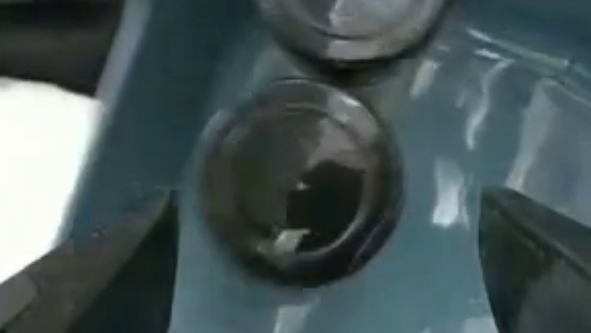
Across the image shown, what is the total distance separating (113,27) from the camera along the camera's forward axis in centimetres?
20.4

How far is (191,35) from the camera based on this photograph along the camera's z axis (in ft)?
0.652

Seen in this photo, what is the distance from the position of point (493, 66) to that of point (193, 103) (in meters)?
0.105

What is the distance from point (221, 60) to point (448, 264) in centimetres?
10.5

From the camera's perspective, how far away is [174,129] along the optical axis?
20.4cm

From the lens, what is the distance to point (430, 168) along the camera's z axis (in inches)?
9.16

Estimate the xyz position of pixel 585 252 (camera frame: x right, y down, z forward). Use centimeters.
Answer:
(3.5, 1.0, 8.2)

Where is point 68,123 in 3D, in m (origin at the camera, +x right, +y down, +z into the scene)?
(-0.088, -0.017, 0.253)

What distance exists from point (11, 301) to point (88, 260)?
0.038 ft

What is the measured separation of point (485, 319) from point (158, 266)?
6.56 inches

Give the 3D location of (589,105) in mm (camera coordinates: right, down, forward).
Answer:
(100, -21, 227)

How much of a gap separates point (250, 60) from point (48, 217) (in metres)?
0.100

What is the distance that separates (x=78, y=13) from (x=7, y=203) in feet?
0.298

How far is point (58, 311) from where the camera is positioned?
6.5cm

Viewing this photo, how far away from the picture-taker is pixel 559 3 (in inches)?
8.13

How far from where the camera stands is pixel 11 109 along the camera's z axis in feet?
0.838

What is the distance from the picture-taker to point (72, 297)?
2.67 inches

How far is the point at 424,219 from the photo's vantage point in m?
0.233
